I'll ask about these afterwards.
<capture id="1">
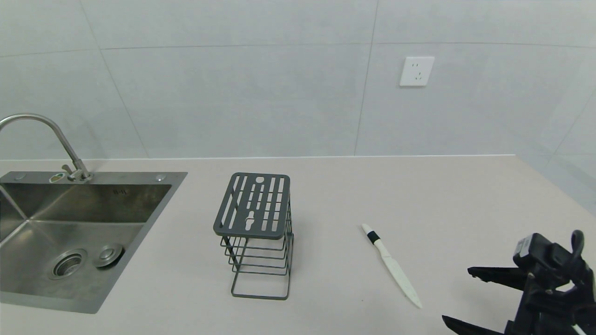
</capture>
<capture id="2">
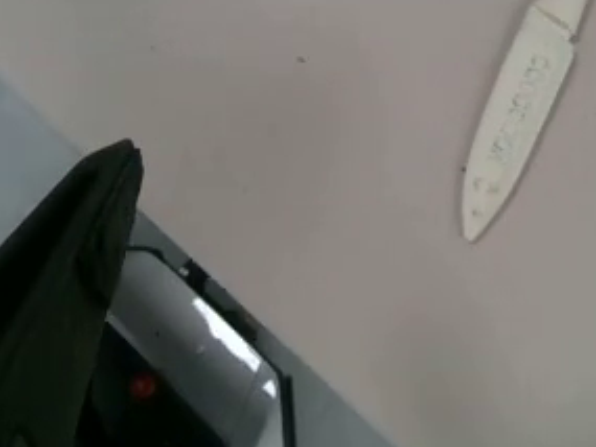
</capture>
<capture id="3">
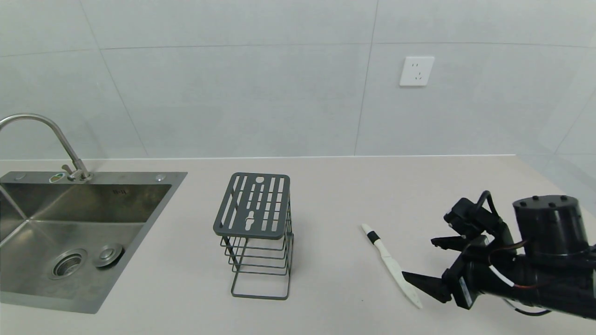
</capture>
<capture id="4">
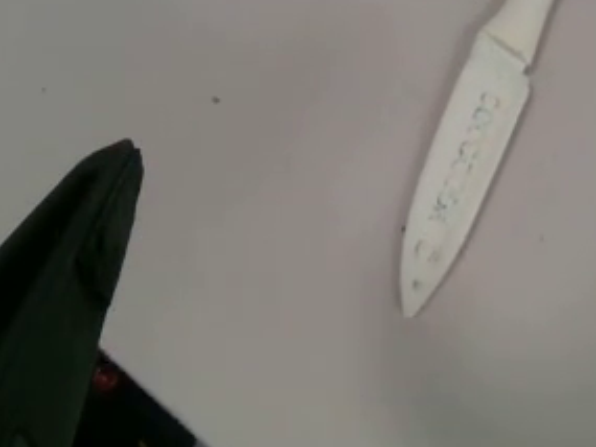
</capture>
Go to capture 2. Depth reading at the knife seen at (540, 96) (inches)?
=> 11.0 in.
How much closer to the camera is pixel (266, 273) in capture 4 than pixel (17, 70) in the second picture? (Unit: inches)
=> 2.6 in.
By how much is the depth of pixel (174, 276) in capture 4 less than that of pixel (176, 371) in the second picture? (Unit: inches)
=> 24.4 in.
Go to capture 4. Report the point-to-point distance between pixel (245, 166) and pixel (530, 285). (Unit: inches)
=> 4.4 in.
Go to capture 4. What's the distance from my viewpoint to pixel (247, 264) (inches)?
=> 10.0 in.
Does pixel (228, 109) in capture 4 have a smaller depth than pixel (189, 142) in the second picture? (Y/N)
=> Y.
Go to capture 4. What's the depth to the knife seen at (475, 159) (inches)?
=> 9.6 in.
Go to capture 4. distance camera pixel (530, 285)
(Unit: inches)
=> 9.5 in.
